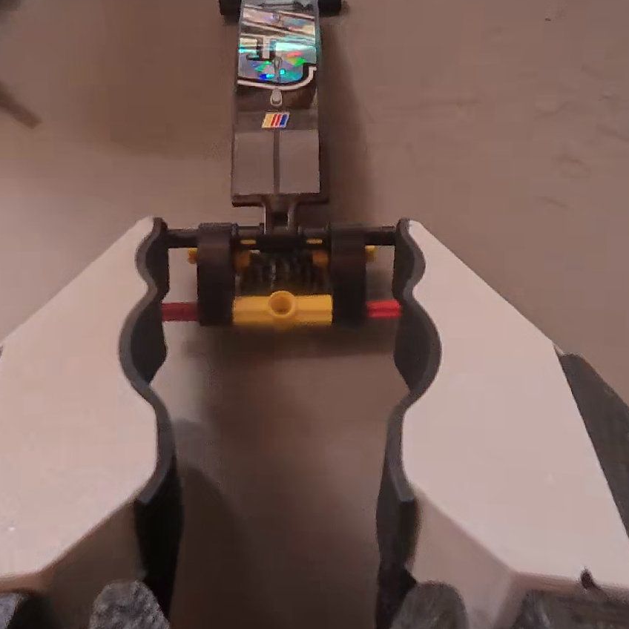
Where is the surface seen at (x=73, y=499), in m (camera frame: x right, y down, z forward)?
(-0.028, 0.021, 0.070)

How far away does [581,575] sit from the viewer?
0.07m

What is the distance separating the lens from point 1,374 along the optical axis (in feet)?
0.28

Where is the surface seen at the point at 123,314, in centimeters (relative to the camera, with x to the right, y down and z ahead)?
(-3.2, 0.0, 9.9)

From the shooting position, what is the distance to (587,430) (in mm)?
83

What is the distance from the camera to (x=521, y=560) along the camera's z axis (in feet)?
0.22

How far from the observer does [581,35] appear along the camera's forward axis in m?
0.19

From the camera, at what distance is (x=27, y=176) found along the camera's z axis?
17.8 cm

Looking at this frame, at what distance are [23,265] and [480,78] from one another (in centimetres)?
14.9

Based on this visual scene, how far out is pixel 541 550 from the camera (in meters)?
0.07

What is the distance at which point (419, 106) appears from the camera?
0.597 feet

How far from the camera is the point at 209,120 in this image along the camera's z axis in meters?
0.18

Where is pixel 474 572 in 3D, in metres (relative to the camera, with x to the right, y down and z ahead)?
(0.017, 0.028, 0.068)
